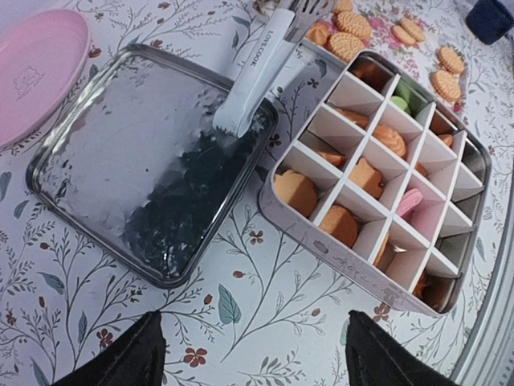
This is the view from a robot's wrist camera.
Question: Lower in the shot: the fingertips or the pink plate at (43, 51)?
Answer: The fingertips.

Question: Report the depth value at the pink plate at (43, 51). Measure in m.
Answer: ~0.236 metres.

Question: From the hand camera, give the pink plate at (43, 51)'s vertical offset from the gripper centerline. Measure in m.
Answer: 0.137 metres up.

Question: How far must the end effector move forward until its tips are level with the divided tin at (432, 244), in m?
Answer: ~0.081 metres.

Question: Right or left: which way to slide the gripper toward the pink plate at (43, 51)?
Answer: Left.

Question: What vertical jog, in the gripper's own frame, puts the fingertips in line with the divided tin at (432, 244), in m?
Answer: 0.028 metres down.

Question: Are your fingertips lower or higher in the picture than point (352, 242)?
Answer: Lower.

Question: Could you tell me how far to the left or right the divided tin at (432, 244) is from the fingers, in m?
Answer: 0.137 metres to the right.

